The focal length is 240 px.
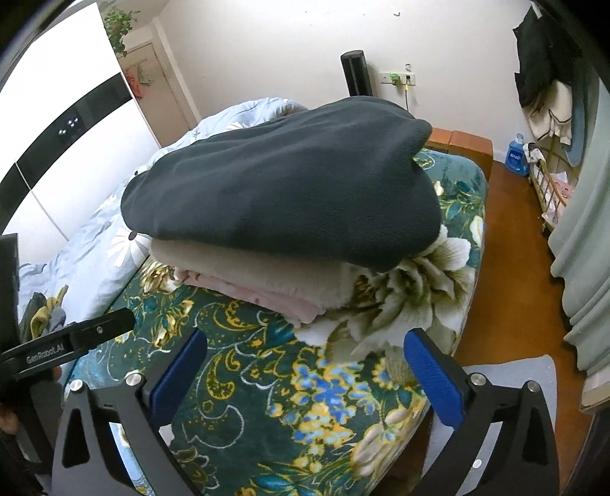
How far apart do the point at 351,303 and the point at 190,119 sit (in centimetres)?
381.4

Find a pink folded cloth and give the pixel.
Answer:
(267, 298)

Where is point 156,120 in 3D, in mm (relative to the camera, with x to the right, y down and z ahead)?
(-2126, -2017, 2430)

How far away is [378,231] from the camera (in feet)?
0.378

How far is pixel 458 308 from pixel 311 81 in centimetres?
208.8

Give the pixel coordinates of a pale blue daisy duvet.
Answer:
[95,244]

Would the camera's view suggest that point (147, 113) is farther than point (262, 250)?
Yes

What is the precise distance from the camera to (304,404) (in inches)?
8.47

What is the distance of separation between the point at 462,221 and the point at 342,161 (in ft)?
0.940

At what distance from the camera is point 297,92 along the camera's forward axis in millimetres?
1752

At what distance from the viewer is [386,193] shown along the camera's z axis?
11.6 cm

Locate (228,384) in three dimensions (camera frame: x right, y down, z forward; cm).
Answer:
(-9.2, 15.1, 24.6)

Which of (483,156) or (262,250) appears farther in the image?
(483,156)

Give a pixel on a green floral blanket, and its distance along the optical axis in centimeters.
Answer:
(275, 382), 23.8 centimeters

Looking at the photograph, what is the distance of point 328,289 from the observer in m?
0.191

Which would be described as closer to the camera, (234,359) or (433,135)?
(234,359)

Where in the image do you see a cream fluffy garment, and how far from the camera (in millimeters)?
[267,275], 212 millimeters

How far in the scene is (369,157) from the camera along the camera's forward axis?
12.5cm

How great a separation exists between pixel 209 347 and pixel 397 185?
0.294 metres

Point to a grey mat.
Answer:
[507, 382]

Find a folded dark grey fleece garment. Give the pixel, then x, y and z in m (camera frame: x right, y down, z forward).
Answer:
(290, 191), at (-0.008, -0.041, 0.136)

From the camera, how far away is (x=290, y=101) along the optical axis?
0.749 metres

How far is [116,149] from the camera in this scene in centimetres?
117.8
